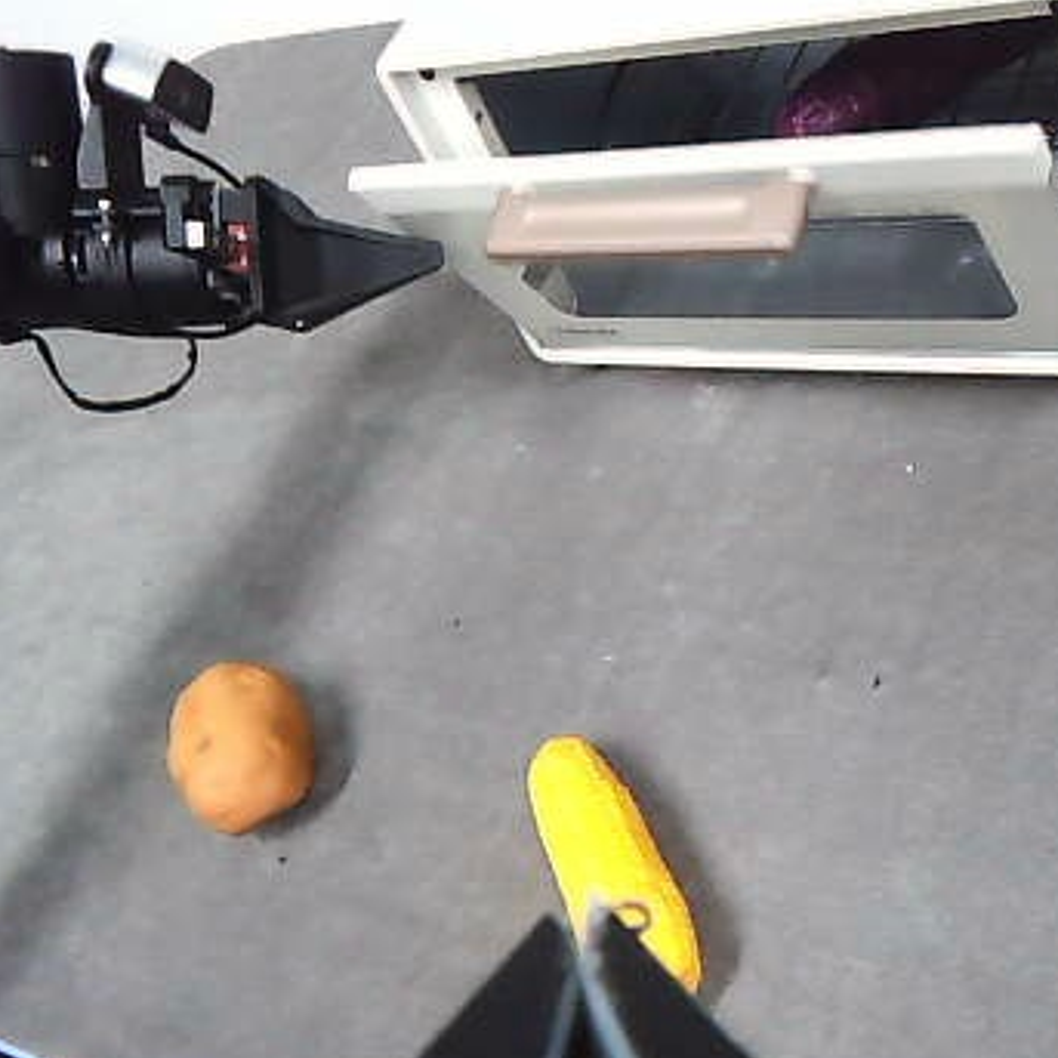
How wide is the round brown potato at x=242, y=738, for grasping purposes in meters?
=> 0.064
What's the depth of the round brown potato at x=242, y=738 in this frame in meters?
=> 0.616
